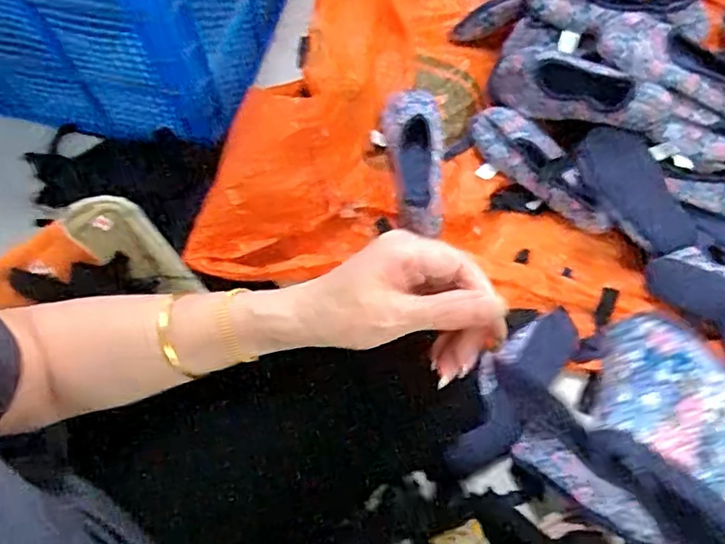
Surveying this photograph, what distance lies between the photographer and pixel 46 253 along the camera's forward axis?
54.0cm

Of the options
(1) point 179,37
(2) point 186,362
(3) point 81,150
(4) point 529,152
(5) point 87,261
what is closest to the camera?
(2) point 186,362

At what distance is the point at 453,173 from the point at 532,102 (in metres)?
0.157

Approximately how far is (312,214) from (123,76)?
1.165 feet

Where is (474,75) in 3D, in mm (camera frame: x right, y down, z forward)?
(189, -331, 1062)

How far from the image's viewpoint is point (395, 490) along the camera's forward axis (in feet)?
2.711

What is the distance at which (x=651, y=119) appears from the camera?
874 millimetres

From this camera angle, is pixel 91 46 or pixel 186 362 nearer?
pixel 186 362

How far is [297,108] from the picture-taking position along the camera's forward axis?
2.710 feet

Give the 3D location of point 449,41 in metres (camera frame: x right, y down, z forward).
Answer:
(0.148, -0.391, 1.069)

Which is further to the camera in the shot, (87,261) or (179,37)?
(179,37)

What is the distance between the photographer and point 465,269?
0.341m

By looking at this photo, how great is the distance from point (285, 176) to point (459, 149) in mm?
329

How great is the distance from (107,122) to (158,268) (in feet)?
1.990

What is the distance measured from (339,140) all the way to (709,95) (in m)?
0.512

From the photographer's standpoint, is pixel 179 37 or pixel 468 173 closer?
pixel 179 37

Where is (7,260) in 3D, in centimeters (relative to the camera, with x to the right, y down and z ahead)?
(-30.6, -1.0, 54.6)

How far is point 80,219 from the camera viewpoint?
0.530 m

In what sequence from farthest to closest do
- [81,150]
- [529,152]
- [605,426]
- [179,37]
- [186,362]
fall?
[81,150] > [529,152] > [179,37] > [186,362] > [605,426]

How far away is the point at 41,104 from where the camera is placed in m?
1.039

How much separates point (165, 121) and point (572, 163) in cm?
64.2

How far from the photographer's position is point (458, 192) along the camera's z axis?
979mm

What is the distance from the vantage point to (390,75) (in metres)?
1.039
